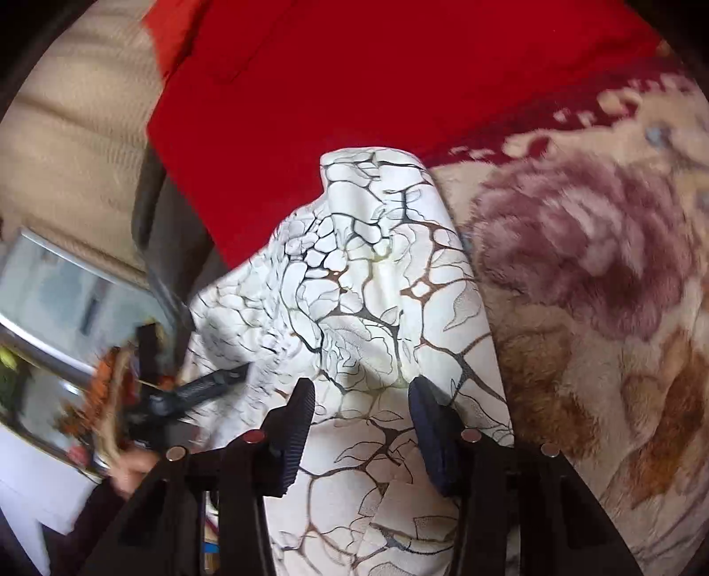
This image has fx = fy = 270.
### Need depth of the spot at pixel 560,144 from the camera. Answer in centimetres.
approx. 9.5 cm

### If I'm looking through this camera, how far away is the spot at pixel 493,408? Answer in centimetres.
approx. 9.0 cm

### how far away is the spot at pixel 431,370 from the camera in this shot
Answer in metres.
approx. 0.113 m

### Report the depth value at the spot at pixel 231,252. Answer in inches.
approx. 16.5 in

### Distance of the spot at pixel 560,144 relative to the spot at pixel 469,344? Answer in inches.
approx. 4.8 in

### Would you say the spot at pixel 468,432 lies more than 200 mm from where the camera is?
no

